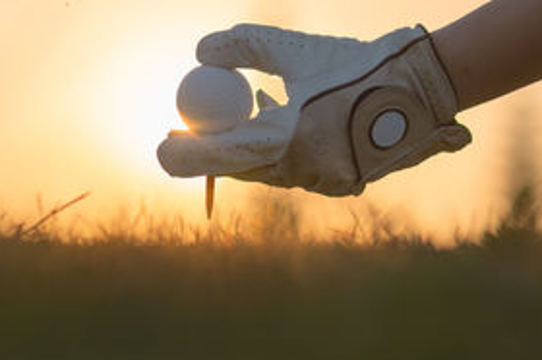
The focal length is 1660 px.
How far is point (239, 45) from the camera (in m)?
0.985
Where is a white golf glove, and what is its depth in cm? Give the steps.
Location: (324, 111)
Opposite edges: (161, 142), (455, 95)
Size in the image = sqrt((455 - 161)^2 + (142 - 95)^2) = 298 px
Physical size: about 17.3 cm
Depth = focal length * physical size / size in the image = 1660 * 17.3 / 298 = 96.4 cm
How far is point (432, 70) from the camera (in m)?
0.967
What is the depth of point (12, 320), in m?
0.664
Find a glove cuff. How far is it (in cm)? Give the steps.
Location: (432, 78)
Opposite edges: (419, 26), (450, 122)
Size in the image = sqrt((450 - 419)^2 + (122 - 26)^2) = 101 px
Physical size: about 5.9 cm
Depth = focal length * physical size / size in the image = 1660 * 5.9 / 101 = 97.0 cm
